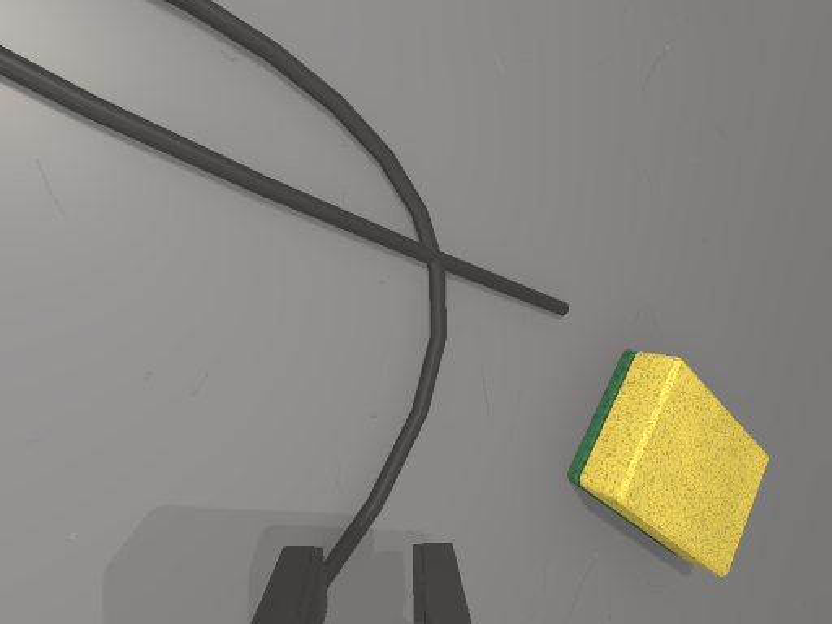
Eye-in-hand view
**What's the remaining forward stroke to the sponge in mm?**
Around 92 millimeters

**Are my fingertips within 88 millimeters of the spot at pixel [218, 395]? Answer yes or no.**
Yes

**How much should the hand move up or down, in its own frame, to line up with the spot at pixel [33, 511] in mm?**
11 millimeters up

